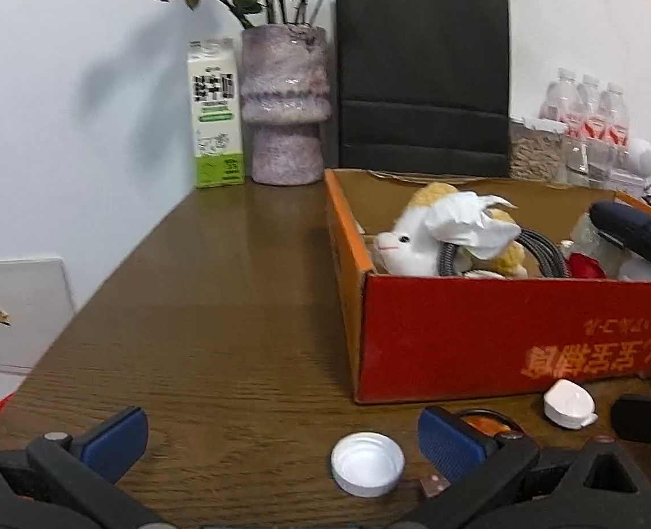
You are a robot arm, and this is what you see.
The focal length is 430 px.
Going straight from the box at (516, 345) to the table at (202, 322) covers 19.7 cm.
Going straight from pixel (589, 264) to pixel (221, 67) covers 54.0 cm.
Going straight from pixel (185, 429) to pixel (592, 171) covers 70.7 cm.
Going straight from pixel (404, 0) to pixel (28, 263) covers 89.2 cm.
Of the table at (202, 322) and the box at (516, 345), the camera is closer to the box.
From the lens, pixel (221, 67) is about 57.2 cm away.
